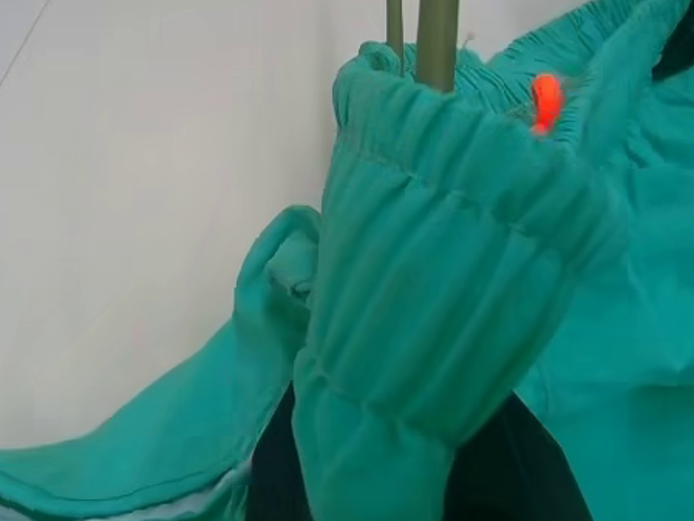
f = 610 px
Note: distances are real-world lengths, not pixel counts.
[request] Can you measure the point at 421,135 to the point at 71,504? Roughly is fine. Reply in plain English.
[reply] The Euclidean distance from the point at 421,135 to the point at 71,504 measures 12 cm.
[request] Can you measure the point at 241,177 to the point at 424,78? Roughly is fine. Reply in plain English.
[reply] The Euclidean distance from the point at 241,177 to the point at 424,78 measures 19 cm.
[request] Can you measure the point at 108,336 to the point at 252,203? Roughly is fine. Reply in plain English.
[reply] The Euclidean distance from the point at 108,336 to the point at 252,203 measures 7 cm.
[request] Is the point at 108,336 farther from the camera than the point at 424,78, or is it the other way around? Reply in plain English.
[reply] Comparing the point at 108,336 with the point at 424,78, the object at greater depth is the point at 108,336.
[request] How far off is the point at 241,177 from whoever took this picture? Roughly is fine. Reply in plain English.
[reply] The depth of the point at 241,177 is 25 cm.
